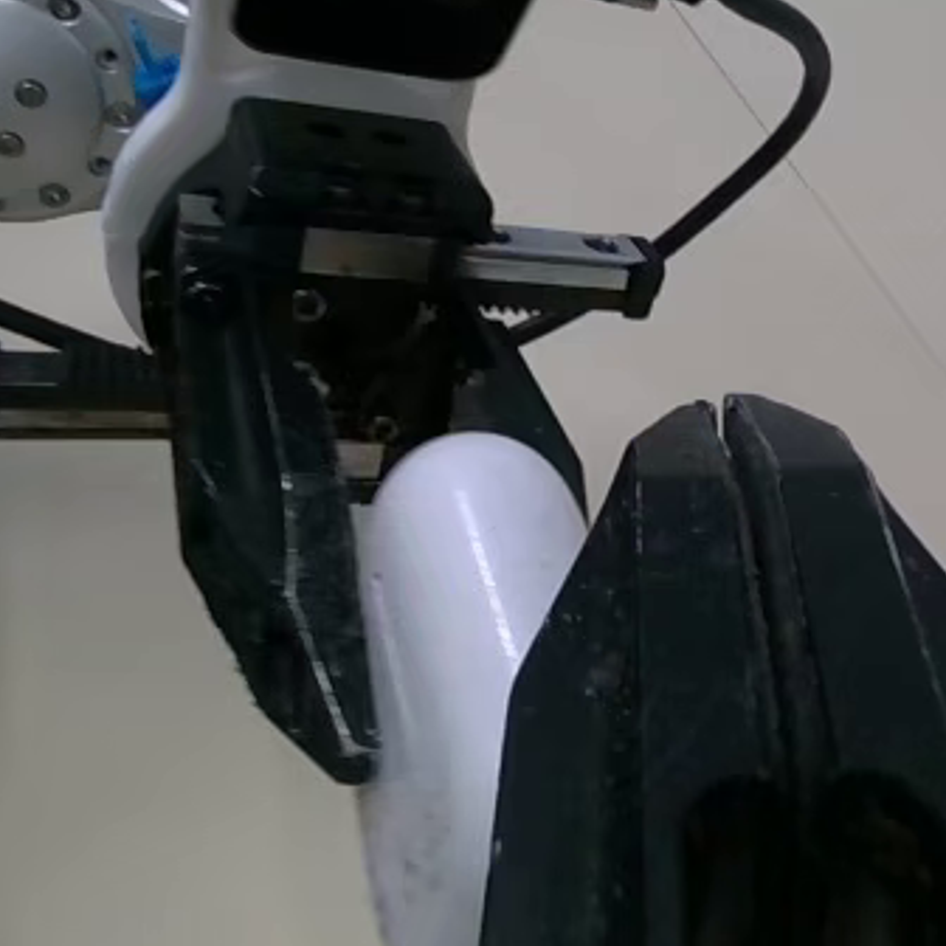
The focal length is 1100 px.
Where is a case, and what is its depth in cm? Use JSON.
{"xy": [471, 691], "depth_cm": 8.4}
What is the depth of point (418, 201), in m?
0.155
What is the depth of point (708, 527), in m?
0.071
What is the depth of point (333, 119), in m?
0.163
